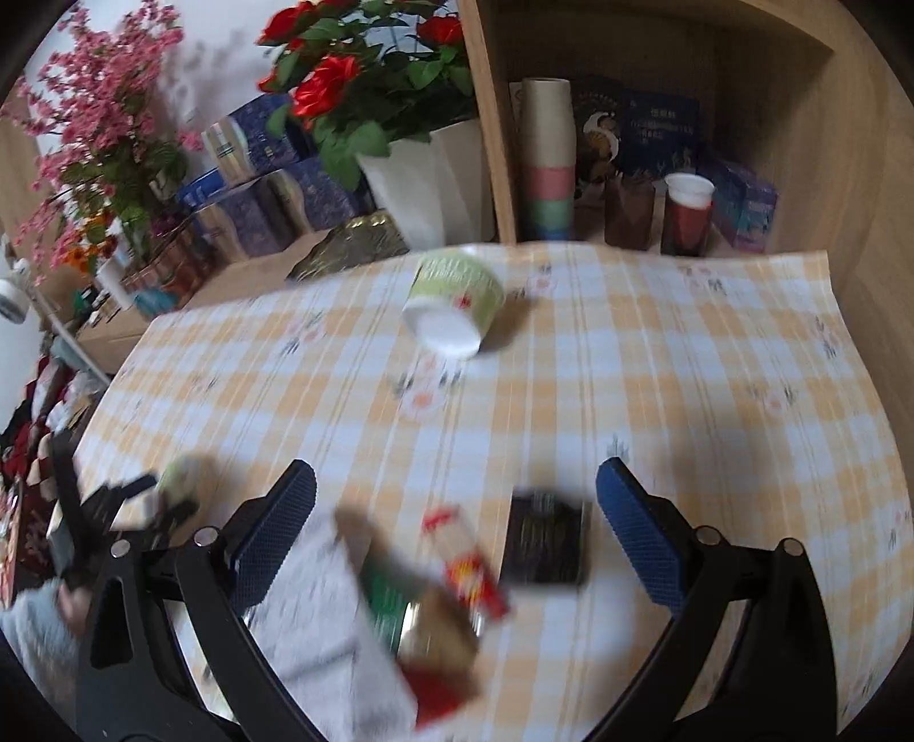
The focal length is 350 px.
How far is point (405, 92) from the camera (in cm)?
27.4
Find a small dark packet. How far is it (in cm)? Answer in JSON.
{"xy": [544, 542], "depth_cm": 18.2}
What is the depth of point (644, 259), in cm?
35.8
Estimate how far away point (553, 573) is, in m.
0.170
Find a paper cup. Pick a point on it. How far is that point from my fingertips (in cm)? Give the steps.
Where the fingertips would meet: at (460, 462), depth: about 12.9 cm
Paper cup: at (455, 299), depth: about 26.6 cm
Forward = object depth - fingertip depth = 26.6 - 12.9 = 13.7 cm
Right of the fingertips: about -0.3 cm
Down from the fingertips: about -8.7 cm
Straight-line distance = sqrt(forward^2 + right^2 + down^2) = sqrt(13.7^2 + (-0.3)^2 + (-8.7)^2) = 16.2 cm
